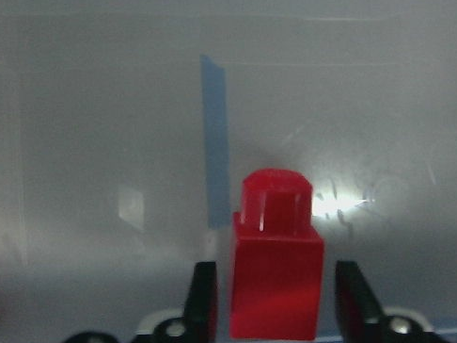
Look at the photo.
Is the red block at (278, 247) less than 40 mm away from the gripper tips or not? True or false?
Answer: True
